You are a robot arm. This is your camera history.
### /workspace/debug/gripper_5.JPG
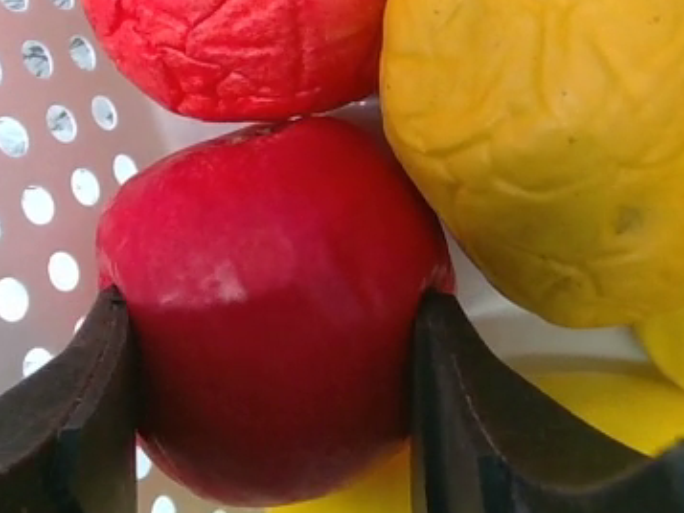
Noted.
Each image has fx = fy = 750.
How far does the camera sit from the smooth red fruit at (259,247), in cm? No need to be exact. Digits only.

12

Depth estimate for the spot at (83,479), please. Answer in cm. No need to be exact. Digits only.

9

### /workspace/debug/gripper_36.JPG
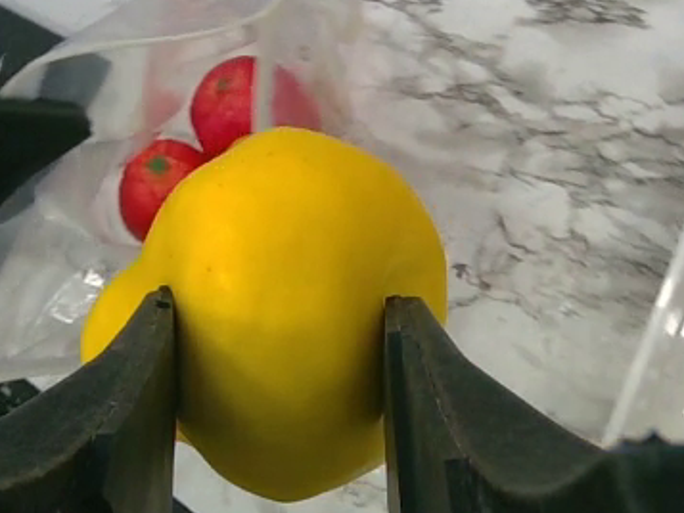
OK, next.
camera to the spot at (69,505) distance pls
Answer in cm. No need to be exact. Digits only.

6

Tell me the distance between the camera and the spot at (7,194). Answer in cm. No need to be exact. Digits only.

27

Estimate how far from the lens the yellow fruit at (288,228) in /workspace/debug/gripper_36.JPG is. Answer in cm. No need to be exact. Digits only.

13

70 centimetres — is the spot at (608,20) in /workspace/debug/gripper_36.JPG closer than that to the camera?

yes

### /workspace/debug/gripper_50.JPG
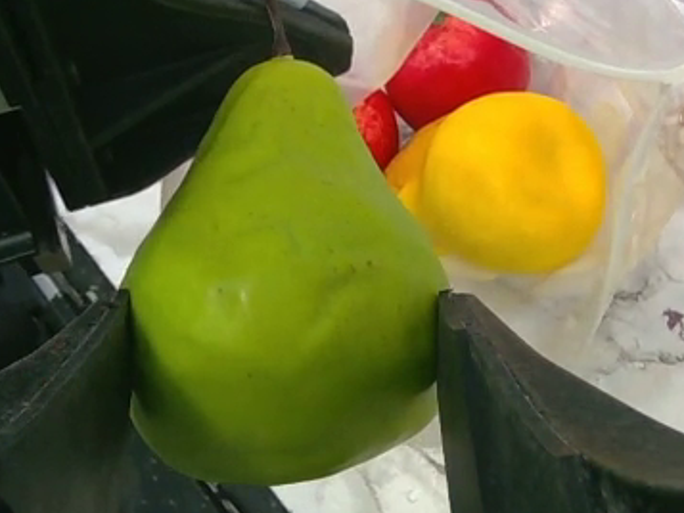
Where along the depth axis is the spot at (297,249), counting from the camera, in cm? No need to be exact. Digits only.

13

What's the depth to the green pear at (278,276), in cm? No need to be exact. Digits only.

13

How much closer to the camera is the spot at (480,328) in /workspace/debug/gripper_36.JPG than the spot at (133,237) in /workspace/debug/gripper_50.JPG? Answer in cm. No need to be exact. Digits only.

7

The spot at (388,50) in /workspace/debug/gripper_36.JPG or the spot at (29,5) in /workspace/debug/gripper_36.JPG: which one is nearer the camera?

spot at (388,50) in /workspace/debug/gripper_36.JPG

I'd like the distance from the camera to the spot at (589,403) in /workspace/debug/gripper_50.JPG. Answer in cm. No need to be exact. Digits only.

9

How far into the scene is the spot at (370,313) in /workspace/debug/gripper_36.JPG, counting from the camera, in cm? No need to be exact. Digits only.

14

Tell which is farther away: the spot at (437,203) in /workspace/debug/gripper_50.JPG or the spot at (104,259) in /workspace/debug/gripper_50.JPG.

spot at (104,259) in /workspace/debug/gripper_50.JPG

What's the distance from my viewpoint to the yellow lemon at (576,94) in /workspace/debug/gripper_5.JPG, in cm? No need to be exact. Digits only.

10

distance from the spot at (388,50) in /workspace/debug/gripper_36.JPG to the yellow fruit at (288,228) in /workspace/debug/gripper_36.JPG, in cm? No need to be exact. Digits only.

36

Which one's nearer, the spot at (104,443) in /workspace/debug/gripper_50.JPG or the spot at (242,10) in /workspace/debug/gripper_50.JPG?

spot at (104,443) in /workspace/debug/gripper_50.JPG

